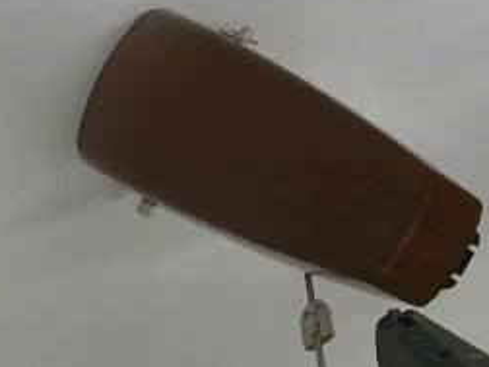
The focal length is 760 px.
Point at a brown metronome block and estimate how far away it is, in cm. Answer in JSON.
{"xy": [198, 123], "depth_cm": 28.9}
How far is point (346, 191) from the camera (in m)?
0.236
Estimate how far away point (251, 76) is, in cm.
28.5
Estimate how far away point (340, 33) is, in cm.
41.6
